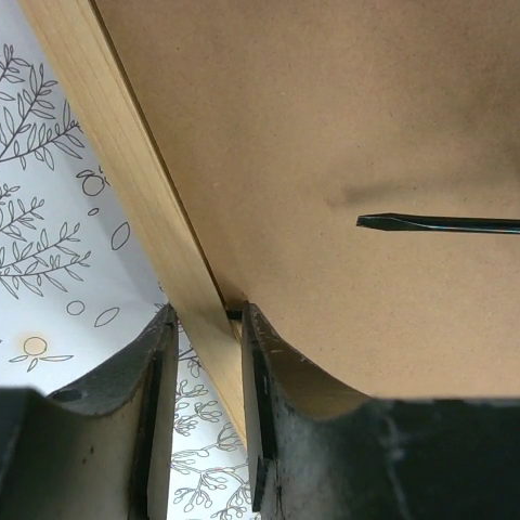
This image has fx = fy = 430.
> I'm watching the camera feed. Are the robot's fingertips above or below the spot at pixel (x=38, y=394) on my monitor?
Above.
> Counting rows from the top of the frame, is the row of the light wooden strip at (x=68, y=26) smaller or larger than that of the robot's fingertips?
Smaller.
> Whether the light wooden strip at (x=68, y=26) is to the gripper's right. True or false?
False.
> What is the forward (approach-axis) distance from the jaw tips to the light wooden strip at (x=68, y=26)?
2.7 centimetres.
